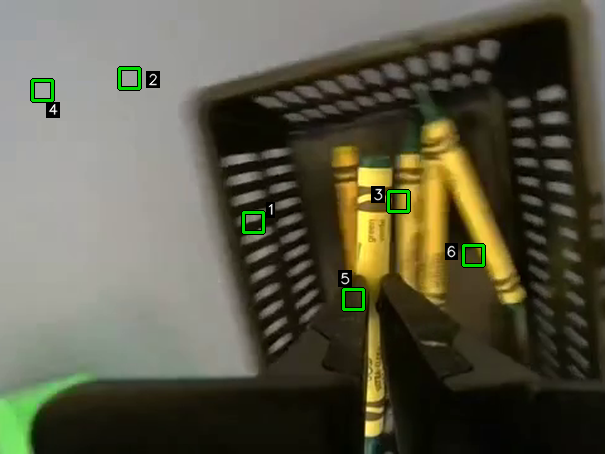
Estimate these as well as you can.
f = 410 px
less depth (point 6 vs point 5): point 5
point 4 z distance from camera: 21.7cm
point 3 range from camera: 15.4cm
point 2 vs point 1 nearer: point 1
